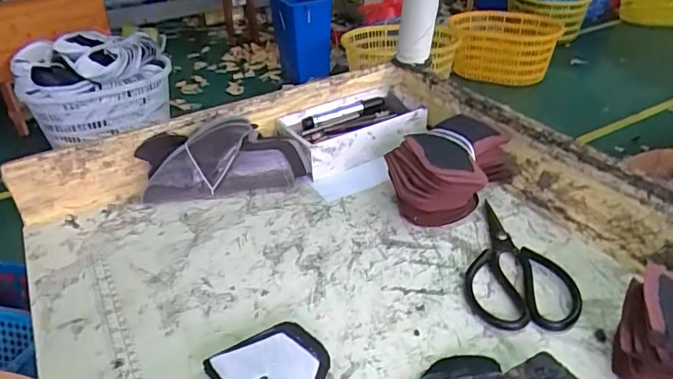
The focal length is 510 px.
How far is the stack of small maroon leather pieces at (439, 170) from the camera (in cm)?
60.6
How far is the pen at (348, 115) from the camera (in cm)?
73.8
